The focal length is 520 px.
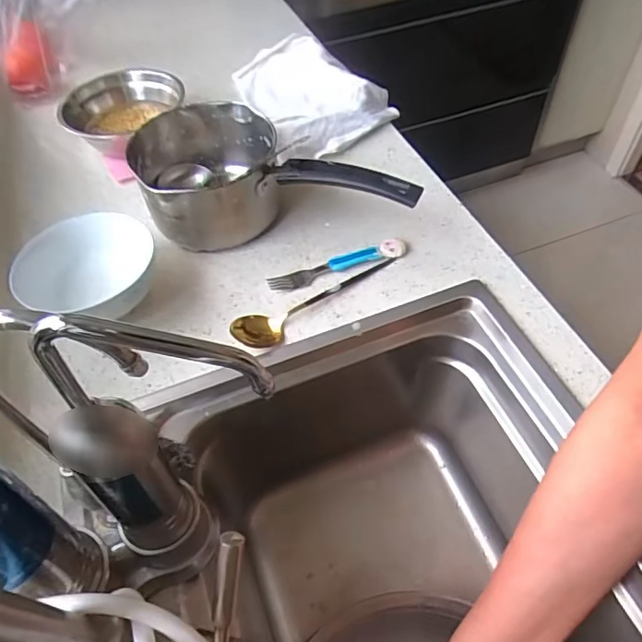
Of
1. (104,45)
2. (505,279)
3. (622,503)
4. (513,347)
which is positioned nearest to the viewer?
(622,503)

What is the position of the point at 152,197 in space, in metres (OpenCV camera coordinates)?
(-0.177, -0.129, 0.551)

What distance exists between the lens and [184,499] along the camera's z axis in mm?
368

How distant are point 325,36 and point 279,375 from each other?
43.29 inches

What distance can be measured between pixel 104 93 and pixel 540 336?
64.7 centimetres

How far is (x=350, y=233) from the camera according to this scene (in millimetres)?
613

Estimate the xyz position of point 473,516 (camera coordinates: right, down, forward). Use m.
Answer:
(0.179, 0.228, 0.595)

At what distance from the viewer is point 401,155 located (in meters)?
0.693

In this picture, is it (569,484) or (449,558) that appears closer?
(569,484)

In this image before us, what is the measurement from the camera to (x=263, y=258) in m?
0.588

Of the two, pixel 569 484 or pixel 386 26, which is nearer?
pixel 569 484

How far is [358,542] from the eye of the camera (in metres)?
0.597

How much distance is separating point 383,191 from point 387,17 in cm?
111.9

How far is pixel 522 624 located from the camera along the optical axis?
345mm

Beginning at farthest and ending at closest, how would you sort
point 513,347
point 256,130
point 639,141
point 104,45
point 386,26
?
1. point 639,141
2. point 386,26
3. point 104,45
4. point 256,130
5. point 513,347

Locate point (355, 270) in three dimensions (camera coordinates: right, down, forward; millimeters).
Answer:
(38, -55, 566)

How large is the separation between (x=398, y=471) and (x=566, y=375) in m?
0.248

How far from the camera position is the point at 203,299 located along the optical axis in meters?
0.555

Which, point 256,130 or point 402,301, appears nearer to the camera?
point 402,301

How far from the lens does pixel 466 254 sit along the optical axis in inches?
22.61

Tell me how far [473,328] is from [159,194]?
13.56 inches

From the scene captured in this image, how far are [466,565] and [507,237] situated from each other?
55.72 inches

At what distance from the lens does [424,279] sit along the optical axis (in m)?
0.552
